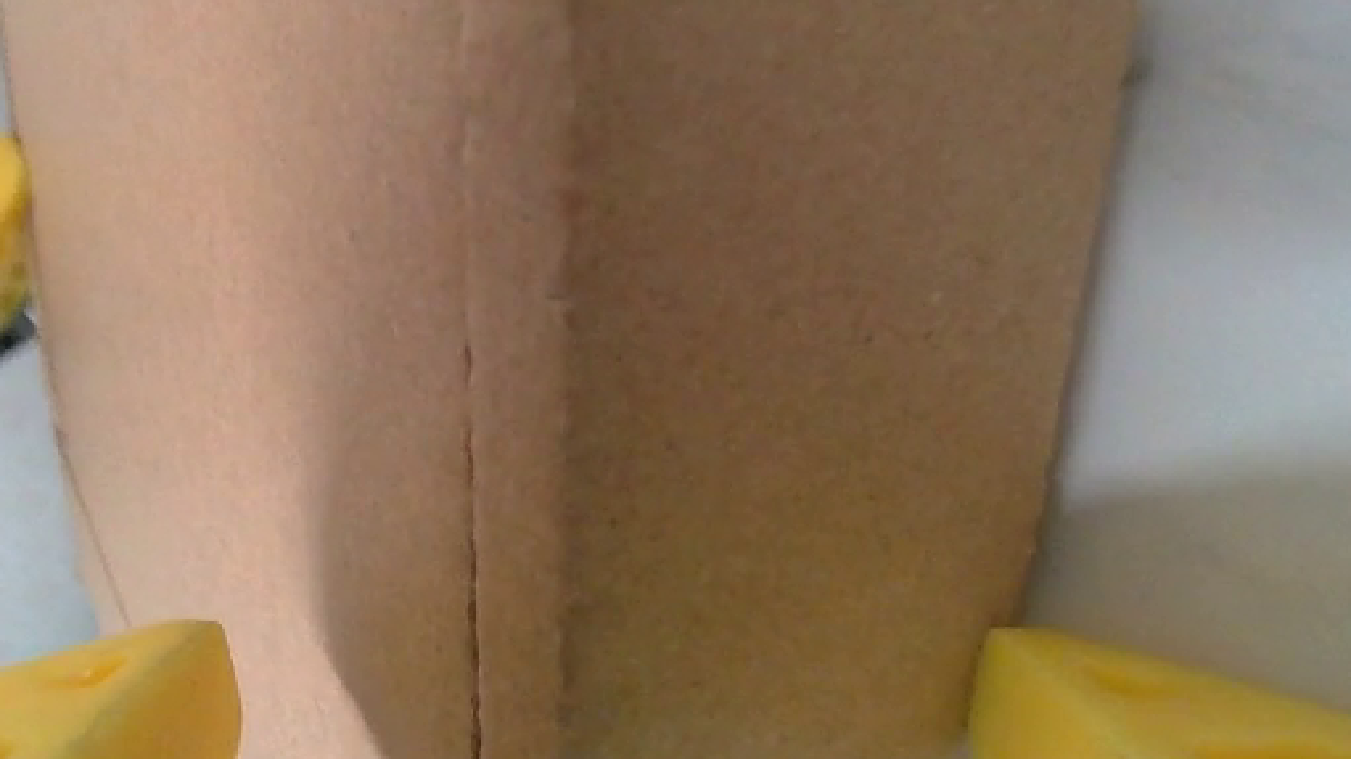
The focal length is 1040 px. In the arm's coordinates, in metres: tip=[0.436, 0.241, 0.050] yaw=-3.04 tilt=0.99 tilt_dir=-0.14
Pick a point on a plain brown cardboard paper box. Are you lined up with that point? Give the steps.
Plain brown cardboard paper box: pixel (564, 249)
Spot straight below the gripper: (603, 675)
Gap right in the image ~ 0.023 m (measured parallel to the ground, though from here the point appears left of the landing spot)
Gap up in the image ~ 0.044 m
Image right, in the arm's axes = (cos(yaw), sin(yaw)) = (cos(-3.04), sin(-3.04)) = (-0.995, -0.101)
Image up, in the arm's axes = (-sin(yaw), cos(yaw)) = (0.101, -0.995)
Move = gap right * image right + gap up * image up = 0.023 * (-0.995, -0.101) + 0.044 * (0.101, -0.995) = (-0.018, -0.046) m
Goal = tip + move = (0.436, 0.241) + (-0.018, -0.046) = (0.418, 0.195) m
Distance to move = sqrt((-0.018)**2 + (-0.046)**2) = 0.049 m
Lined up (within 0.02 m)? 0.049 >= 0.02, so no
